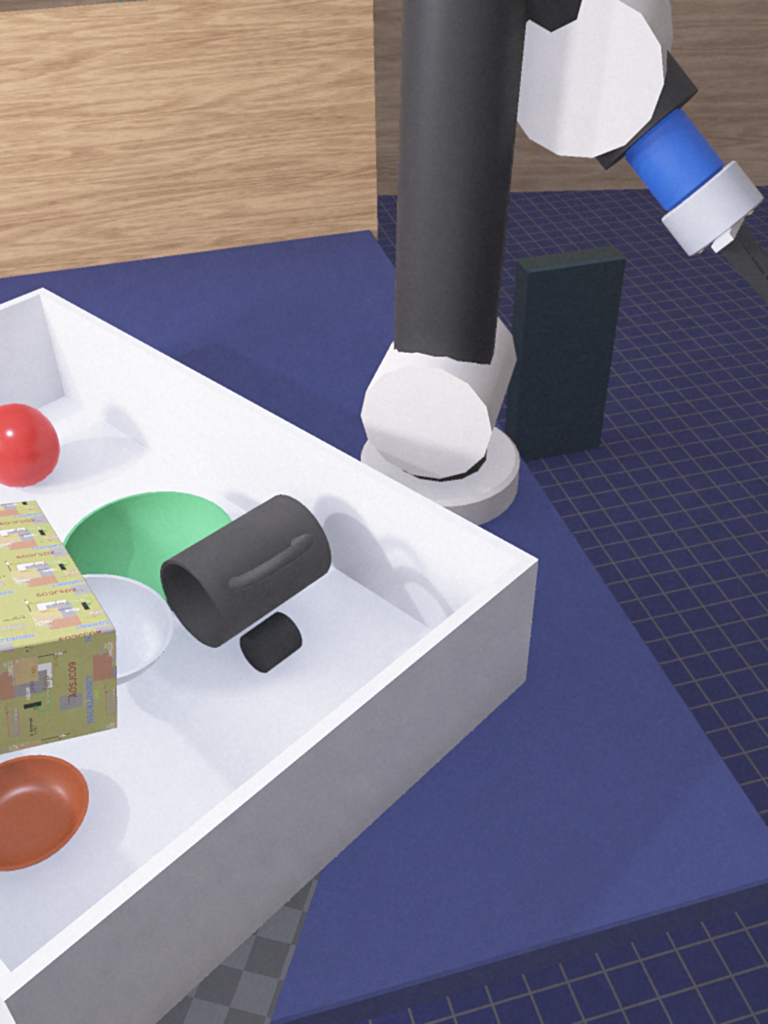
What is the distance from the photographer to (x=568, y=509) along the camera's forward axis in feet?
6.586

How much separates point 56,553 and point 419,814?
288 millimetres

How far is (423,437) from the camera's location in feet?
2.766

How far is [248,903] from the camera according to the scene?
0.587m

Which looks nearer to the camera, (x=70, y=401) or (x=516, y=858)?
(x=516, y=858)

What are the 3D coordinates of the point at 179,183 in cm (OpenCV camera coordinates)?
(-25.7, -41.3, 128.4)

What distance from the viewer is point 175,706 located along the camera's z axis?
0.739 metres

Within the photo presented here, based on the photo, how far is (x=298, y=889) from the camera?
0.626m

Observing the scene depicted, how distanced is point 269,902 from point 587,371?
1584mm

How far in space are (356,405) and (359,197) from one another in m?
0.437

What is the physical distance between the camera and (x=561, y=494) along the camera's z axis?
6.709 feet

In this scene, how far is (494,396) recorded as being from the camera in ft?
2.734

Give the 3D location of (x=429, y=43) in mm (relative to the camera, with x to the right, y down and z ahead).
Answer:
(30, -308, 671)

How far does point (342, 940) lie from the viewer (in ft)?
1.977

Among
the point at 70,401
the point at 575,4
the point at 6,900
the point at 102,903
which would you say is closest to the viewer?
the point at 102,903

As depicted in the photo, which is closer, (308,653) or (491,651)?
(491,651)

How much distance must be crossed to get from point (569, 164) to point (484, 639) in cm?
285.2

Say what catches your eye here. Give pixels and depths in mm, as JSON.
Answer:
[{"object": "mug", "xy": [244, 571], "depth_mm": 722}]
